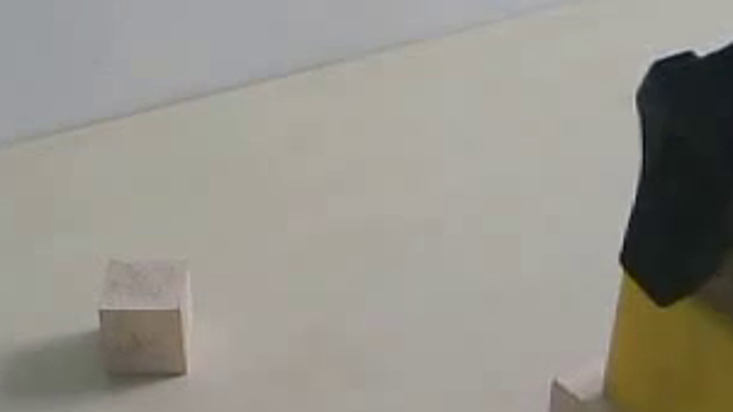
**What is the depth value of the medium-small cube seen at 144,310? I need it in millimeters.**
Roughly 550 millimeters.

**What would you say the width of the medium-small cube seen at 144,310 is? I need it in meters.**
Roughly 0.041 meters.

